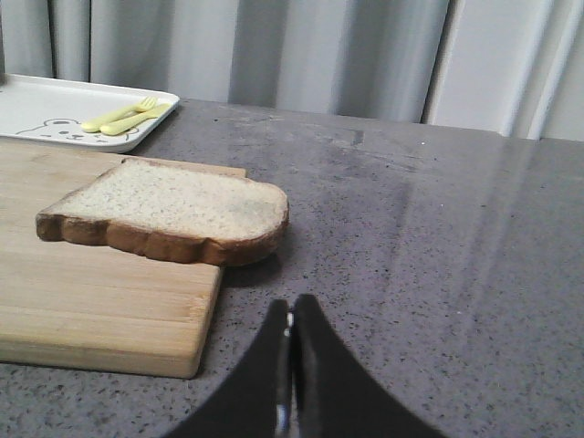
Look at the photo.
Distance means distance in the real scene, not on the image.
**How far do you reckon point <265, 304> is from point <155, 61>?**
62.3 centimeters

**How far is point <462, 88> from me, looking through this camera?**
72.3 centimeters

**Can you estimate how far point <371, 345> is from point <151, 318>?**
11.6 centimeters

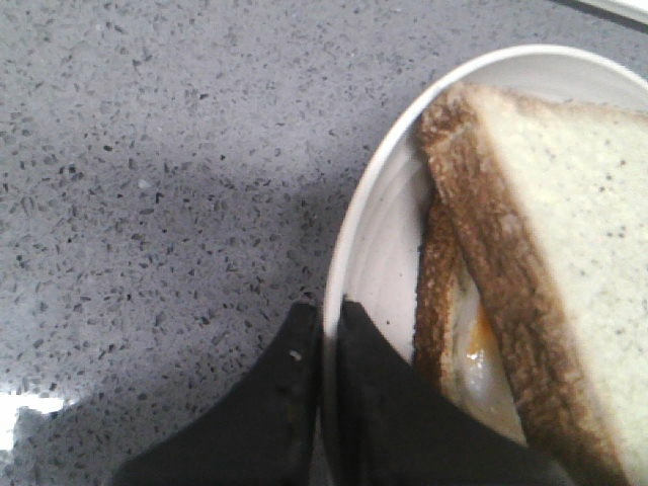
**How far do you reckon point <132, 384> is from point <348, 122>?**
11.0 centimeters

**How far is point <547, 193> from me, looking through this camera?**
13.0 centimeters

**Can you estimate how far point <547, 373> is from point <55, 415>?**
12.9 centimeters

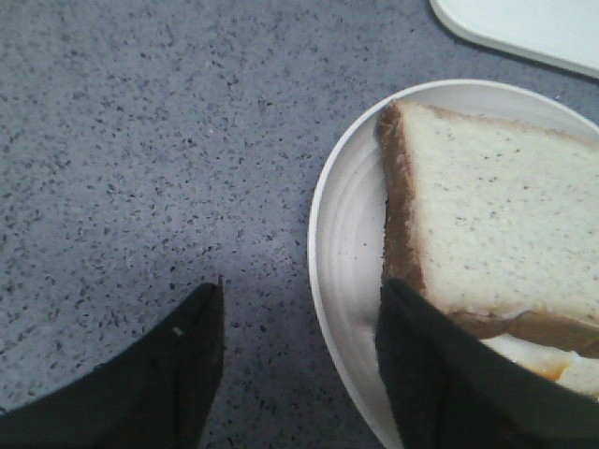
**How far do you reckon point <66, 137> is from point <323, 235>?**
12.2 centimeters

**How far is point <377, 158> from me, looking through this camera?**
22.9 centimeters

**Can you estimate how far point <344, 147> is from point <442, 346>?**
13.3 centimeters

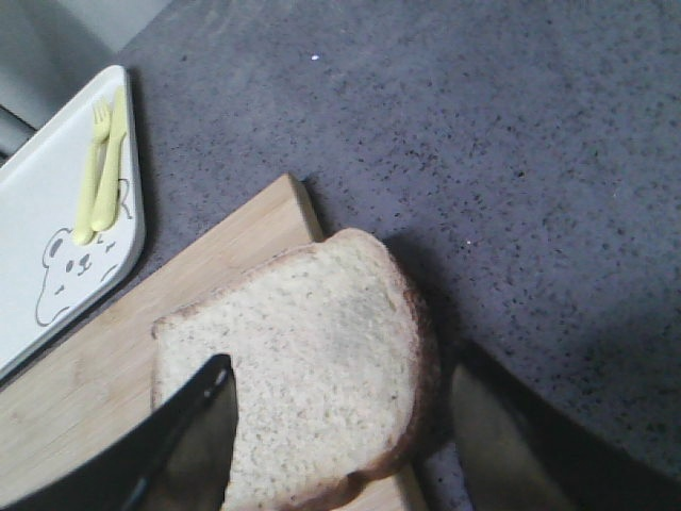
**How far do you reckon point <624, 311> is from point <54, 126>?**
54.8 centimeters

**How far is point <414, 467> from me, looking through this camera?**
20.3 centimeters

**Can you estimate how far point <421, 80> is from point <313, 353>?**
16.5 centimeters

